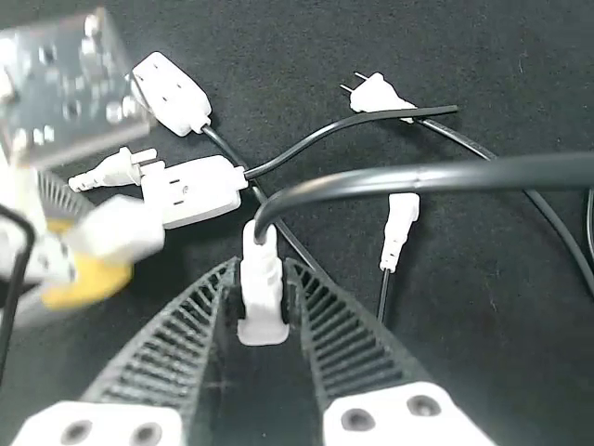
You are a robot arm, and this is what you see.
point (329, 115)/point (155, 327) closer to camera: point (155, 327)
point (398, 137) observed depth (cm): 24.3
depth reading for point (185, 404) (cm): 8.0
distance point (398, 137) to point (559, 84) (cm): 9.7
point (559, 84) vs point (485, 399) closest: point (485, 399)
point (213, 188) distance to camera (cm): 22.5
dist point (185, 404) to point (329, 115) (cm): 20.5
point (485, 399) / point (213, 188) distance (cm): 16.4
